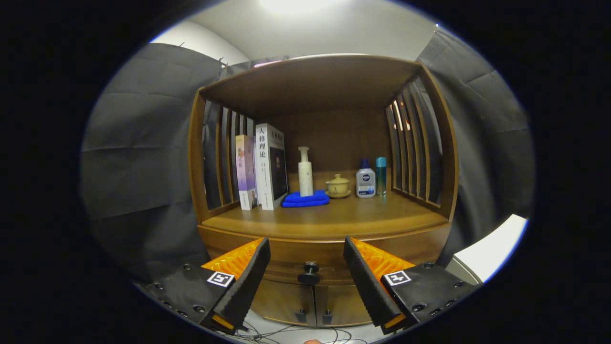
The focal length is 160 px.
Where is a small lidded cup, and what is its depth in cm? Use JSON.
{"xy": [338, 186], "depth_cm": 48.6}
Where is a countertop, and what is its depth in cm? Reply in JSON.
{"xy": [324, 217], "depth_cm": 33.5}
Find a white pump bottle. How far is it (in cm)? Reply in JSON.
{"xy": [305, 173], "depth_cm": 49.1}
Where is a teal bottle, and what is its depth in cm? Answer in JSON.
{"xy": [380, 174], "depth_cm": 47.0}
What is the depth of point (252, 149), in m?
0.440
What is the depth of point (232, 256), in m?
0.099
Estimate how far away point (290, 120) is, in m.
0.589
